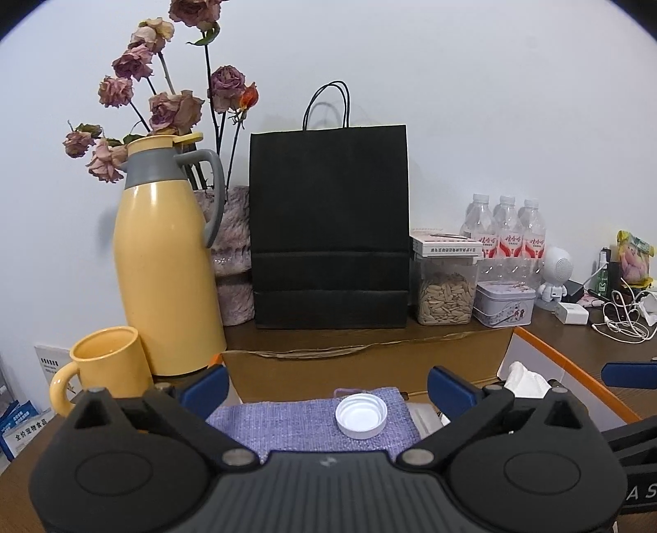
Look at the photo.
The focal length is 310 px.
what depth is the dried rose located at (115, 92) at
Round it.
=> 33 centimeters
